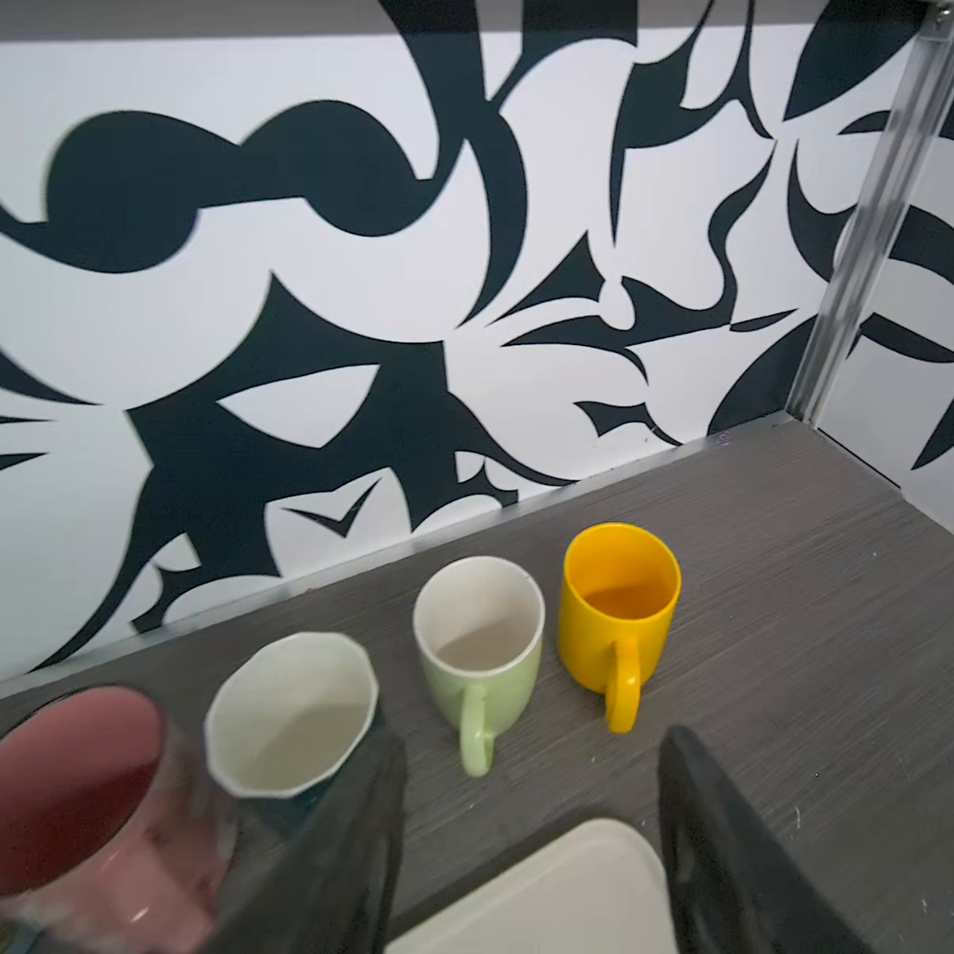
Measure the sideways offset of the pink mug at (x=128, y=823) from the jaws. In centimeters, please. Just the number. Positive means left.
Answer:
17.3
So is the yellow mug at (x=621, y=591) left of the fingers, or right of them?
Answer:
right
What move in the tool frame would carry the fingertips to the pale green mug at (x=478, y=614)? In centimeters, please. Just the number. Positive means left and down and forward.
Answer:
[3.0, 17.1, 22.6]
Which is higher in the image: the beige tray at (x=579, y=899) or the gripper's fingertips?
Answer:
The gripper's fingertips.
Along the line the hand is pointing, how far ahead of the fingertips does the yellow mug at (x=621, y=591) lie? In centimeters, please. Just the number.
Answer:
27.0
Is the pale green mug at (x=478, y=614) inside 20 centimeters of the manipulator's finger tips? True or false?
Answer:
False.
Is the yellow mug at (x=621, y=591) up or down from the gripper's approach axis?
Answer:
down
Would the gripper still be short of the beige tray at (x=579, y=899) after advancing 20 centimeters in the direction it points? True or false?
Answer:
False.
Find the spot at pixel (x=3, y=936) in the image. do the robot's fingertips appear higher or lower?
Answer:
Higher.
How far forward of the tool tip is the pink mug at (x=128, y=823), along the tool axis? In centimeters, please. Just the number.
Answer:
8.2
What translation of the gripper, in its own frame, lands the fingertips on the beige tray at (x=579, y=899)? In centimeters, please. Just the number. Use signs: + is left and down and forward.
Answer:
[-3.2, 26.9, 10.9]
